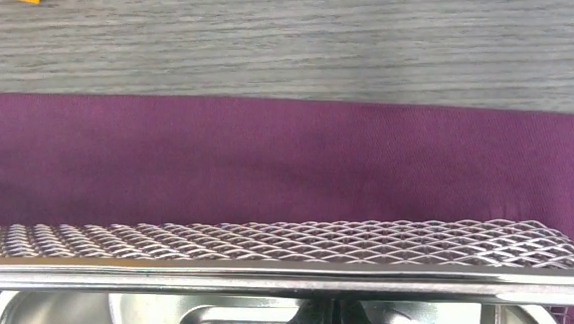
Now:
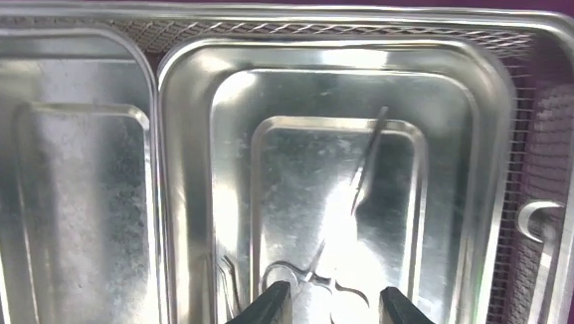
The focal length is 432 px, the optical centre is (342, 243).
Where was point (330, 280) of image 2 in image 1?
out of view
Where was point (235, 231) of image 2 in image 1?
out of view
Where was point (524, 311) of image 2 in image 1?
out of view
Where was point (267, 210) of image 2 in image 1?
out of view
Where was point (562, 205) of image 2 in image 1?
out of view
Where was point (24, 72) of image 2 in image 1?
out of view
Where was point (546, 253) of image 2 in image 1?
out of view
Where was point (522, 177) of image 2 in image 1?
out of view
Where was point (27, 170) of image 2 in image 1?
out of view
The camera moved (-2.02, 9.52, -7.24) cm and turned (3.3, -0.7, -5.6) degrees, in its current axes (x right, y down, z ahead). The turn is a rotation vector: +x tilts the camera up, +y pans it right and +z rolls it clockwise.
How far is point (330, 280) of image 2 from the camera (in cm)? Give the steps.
Same point in image 1: out of view, so can't triangulate
Depth ≈ 25.0 cm
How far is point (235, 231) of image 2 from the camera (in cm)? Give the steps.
Same point in image 1: out of view, so can't triangulate
Depth ≈ 25.3 cm
